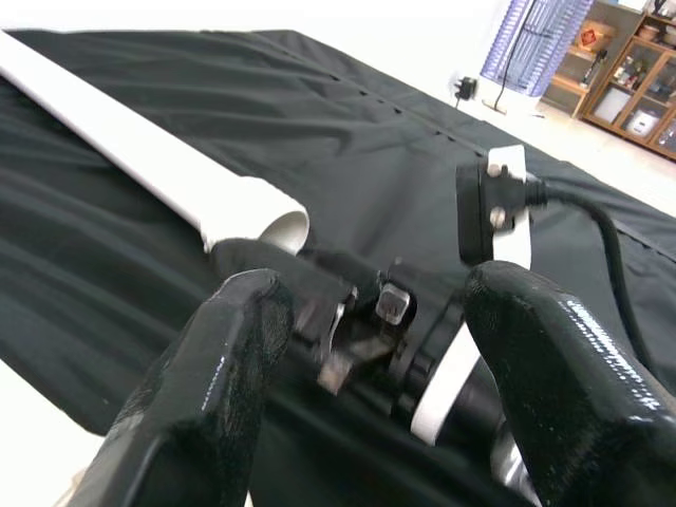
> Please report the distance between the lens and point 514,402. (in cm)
8.0 cm
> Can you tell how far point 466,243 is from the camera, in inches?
6.8 in
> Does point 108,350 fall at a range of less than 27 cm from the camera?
yes
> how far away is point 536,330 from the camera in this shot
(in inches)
2.8 in
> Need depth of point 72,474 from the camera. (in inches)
5.4 in
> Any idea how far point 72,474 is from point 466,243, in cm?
16.1 cm
